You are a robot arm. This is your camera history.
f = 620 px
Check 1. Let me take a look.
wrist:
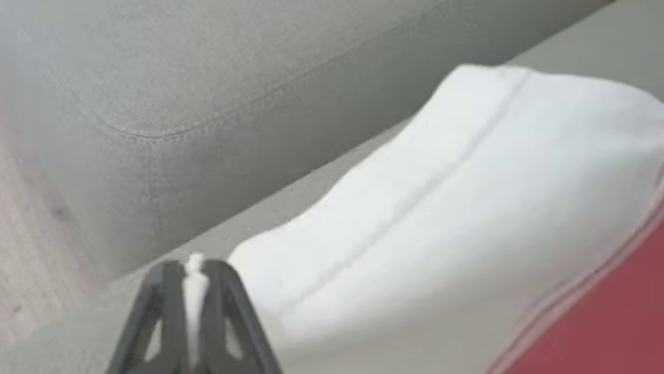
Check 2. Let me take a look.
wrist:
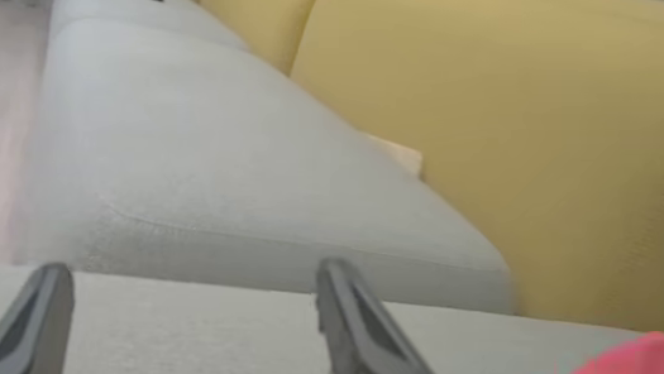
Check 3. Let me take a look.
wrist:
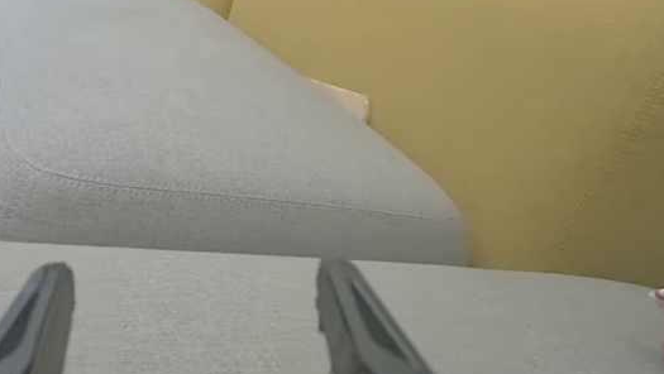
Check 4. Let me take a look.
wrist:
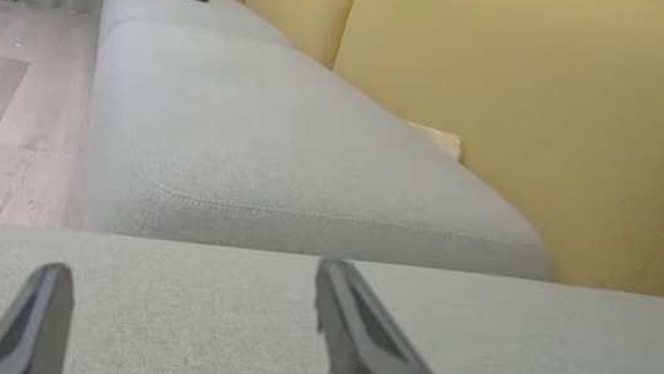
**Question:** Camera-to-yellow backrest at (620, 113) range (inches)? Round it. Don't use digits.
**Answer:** thirty-four inches

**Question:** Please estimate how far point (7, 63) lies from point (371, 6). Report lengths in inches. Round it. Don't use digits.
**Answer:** fifty-three inches

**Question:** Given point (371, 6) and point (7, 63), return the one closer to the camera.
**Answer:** point (371, 6)

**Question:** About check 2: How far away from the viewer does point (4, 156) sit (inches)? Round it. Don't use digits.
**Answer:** fifty-four inches

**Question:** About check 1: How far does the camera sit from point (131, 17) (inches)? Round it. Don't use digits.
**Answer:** twenty-three inches

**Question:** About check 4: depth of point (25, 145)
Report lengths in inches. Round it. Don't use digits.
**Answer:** fifty-eight inches

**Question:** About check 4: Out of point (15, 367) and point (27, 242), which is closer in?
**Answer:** point (15, 367)

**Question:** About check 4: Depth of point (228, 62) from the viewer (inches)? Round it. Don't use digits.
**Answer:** forty-six inches

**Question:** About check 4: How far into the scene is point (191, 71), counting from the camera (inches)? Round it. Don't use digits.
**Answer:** forty-one inches

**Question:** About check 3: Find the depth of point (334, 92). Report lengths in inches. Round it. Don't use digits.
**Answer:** forty-three inches

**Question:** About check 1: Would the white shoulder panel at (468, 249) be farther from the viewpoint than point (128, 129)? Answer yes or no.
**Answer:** no

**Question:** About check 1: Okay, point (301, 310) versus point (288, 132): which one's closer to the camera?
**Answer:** point (301, 310)

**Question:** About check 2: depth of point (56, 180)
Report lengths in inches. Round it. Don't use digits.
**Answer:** twenty-seven inches

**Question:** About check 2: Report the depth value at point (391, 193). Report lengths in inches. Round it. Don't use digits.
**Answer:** thirty-three inches

